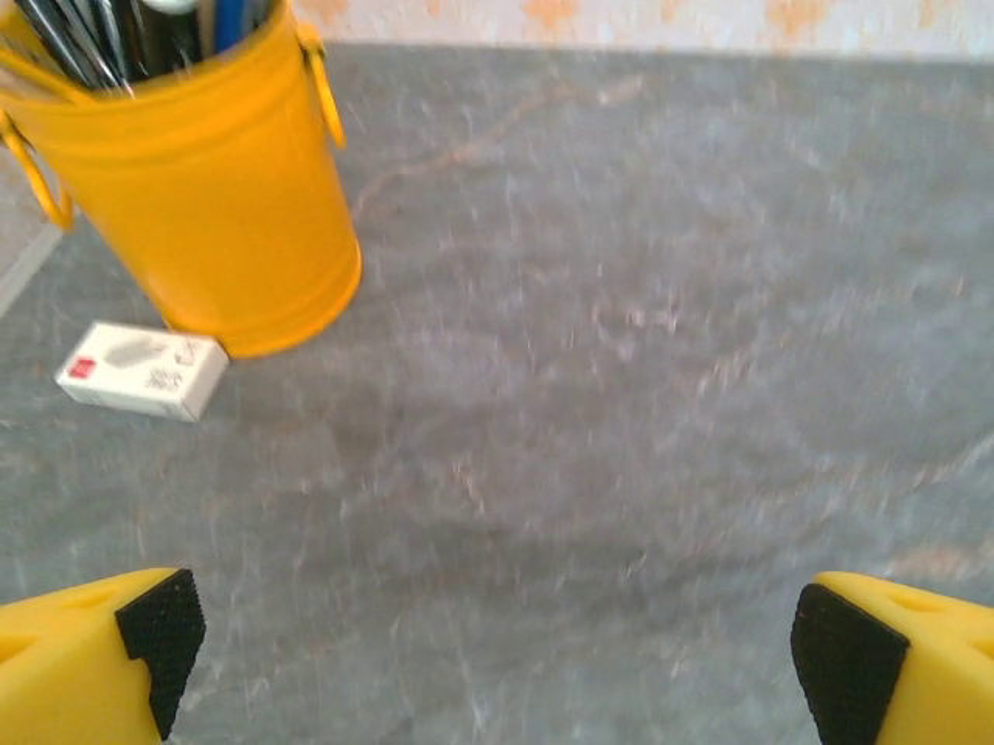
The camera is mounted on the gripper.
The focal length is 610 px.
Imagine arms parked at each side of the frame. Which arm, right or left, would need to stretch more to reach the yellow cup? right
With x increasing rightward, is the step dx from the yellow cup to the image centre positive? yes
